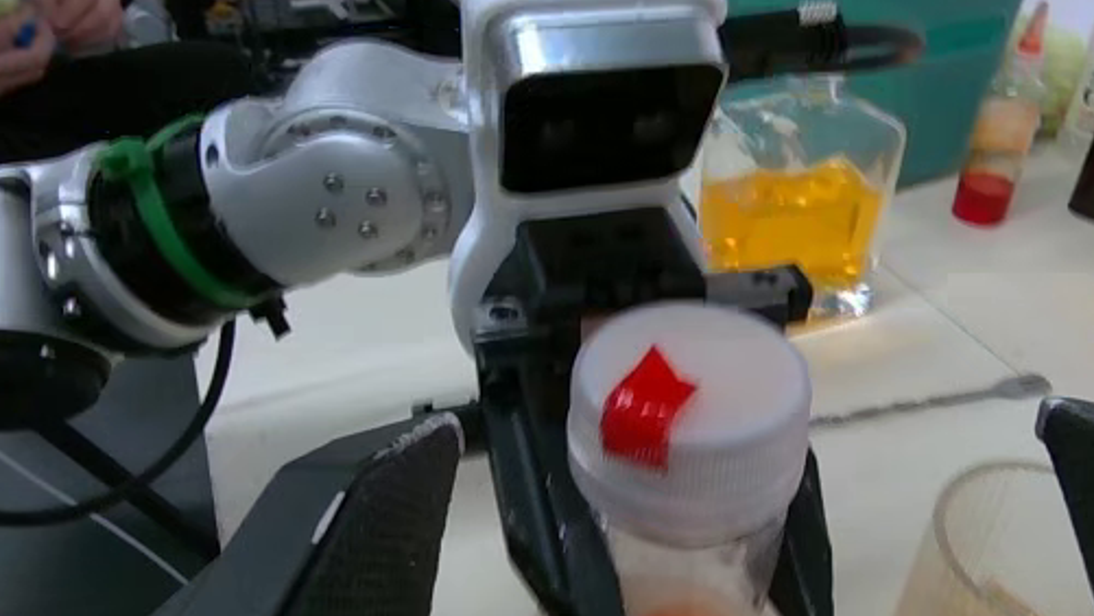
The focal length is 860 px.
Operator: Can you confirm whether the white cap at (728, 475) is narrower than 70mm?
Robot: Yes.
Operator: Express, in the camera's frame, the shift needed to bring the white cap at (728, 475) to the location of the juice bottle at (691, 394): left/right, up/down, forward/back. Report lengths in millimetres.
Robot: Left 5mm, up 11mm and forward 2mm.
